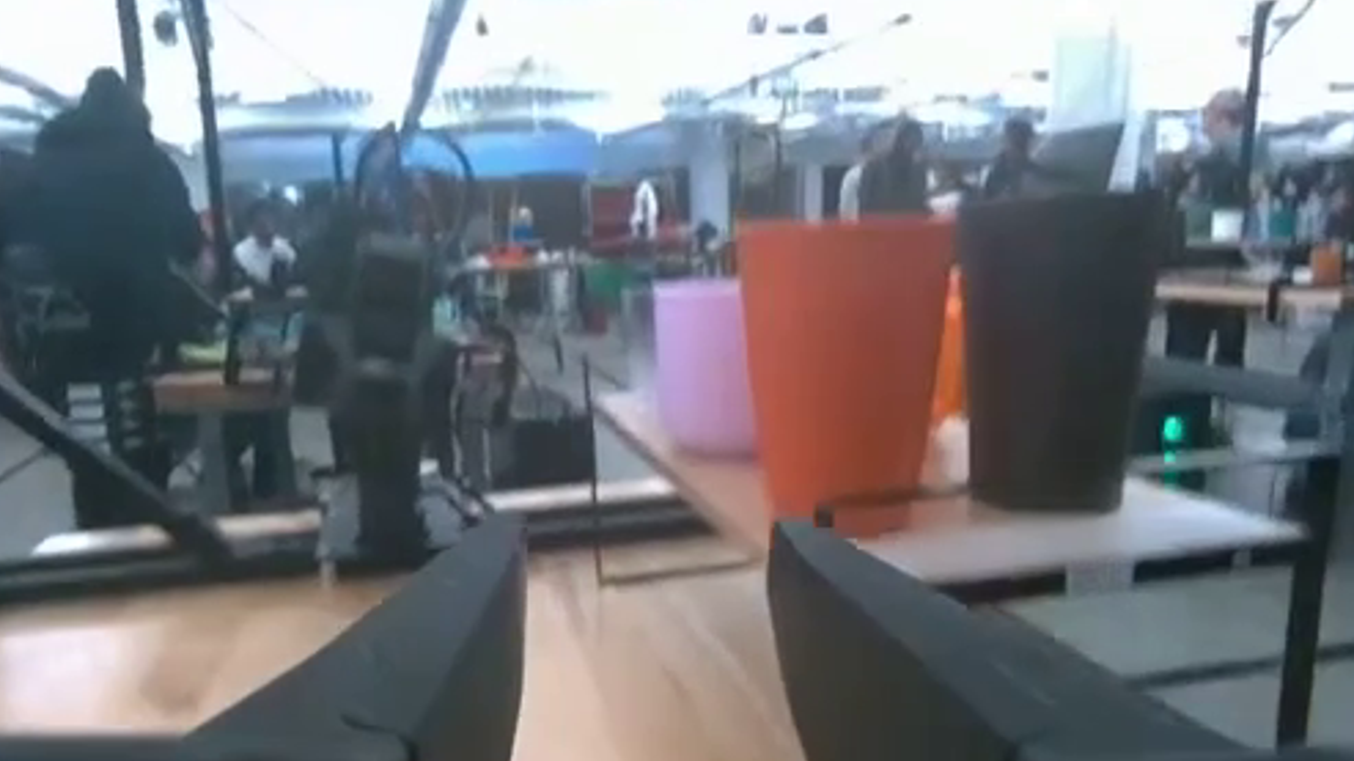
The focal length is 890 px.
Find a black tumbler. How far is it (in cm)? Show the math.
Position in the image: (1061, 254)
Edges: (1061, 195), (1078, 508)
Apparent size = √((1078 - 1061)² + (508 - 195)²) = 313 px
True size ≈ 12.3 cm
Depth = focal length · true size / apparent size = 890 · 12.3 / 313 = 35.0 cm
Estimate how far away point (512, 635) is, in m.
0.096
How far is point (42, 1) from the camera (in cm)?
410.7
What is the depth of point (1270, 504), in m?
0.329
